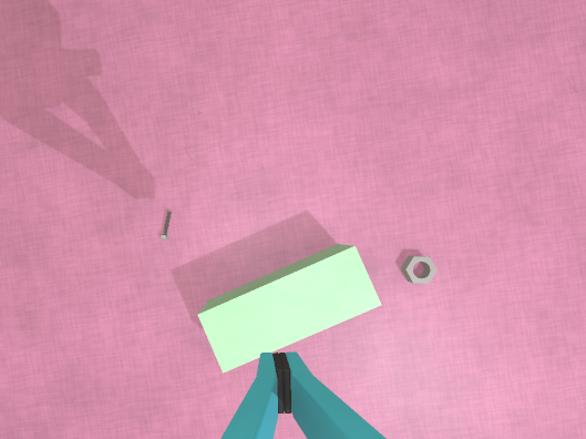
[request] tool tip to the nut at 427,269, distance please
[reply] about 187 millimeters
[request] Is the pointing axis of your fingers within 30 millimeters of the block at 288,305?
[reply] yes
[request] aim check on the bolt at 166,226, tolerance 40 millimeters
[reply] no
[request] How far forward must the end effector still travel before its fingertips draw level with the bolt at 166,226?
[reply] about 149 millimeters
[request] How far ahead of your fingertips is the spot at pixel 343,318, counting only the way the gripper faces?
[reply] about 100 millimeters
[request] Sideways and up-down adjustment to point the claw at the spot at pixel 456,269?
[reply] right by 146 millimeters / up by 17 millimeters
